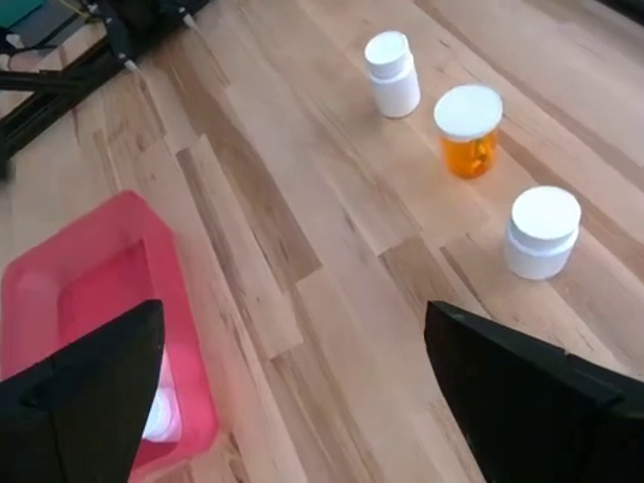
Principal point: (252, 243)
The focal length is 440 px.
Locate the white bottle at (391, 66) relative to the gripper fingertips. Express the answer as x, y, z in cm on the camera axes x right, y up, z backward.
(9.8, 16.3, -24.8)
